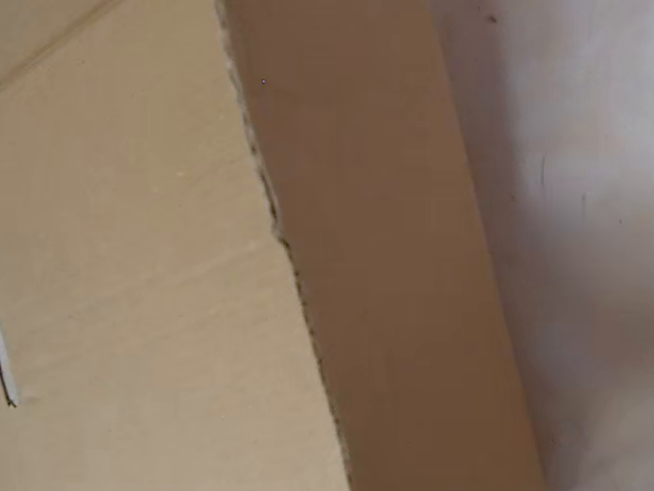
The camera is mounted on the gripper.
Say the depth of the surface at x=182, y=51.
Roughly 8.3 in from the viewpoint.
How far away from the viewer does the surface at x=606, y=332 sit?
4.9 in or so.
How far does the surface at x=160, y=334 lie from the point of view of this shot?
Somewhere near 8.4 in.
